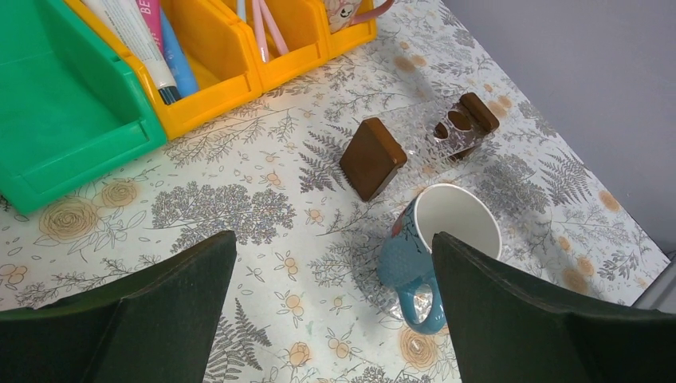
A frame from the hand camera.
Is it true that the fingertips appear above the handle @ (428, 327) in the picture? Yes
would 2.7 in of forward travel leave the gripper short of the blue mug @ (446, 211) Yes
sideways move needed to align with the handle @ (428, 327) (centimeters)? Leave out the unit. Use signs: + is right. 6.8
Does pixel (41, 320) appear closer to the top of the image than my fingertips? No
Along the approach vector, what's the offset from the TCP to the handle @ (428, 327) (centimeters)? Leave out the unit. 0.6
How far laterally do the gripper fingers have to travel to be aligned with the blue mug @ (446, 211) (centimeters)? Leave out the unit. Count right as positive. 10.0
